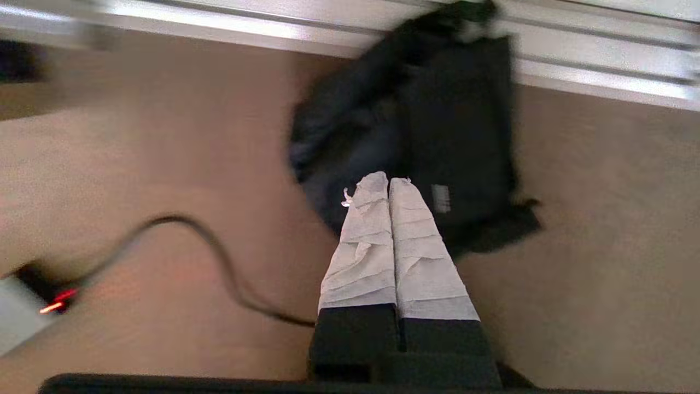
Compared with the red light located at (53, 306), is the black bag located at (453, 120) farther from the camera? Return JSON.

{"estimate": false}

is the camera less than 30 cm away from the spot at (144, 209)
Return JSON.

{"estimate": false}

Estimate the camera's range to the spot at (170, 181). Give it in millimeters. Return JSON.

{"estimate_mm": 509}

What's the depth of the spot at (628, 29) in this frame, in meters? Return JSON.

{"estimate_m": 0.453}

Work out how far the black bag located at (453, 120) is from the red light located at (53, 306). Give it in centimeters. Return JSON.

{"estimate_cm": 64.6}

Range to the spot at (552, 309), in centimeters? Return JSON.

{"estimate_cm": 69.4}

